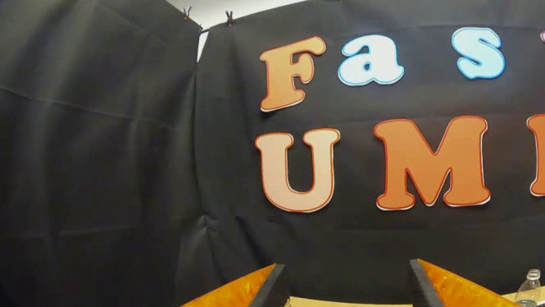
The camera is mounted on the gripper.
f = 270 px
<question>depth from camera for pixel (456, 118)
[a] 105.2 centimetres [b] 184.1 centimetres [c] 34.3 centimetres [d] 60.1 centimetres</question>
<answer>[d] 60.1 centimetres</answer>
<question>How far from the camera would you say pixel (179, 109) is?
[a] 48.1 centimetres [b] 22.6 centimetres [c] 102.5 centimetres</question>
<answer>[c] 102.5 centimetres</answer>
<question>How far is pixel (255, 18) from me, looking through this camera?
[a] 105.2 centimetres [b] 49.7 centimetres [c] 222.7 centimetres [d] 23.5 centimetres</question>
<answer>[a] 105.2 centimetres</answer>
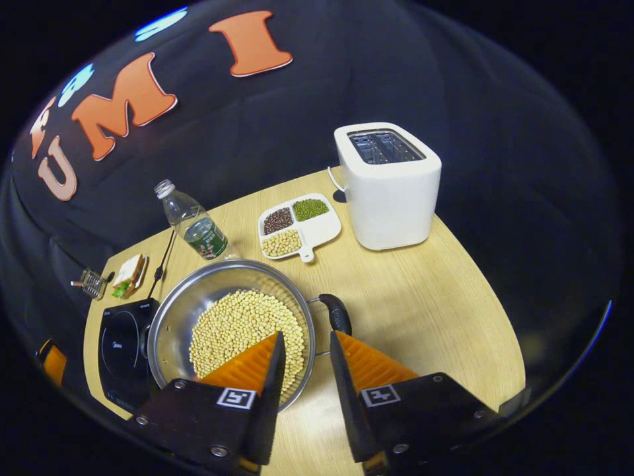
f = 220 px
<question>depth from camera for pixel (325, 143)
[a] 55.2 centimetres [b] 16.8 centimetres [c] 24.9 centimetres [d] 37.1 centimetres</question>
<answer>[a] 55.2 centimetres</answer>
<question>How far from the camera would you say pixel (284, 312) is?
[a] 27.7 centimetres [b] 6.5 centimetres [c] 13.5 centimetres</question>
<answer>[a] 27.7 centimetres</answer>
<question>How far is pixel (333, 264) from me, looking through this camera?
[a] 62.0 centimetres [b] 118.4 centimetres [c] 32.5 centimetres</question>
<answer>[c] 32.5 centimetres</answer>
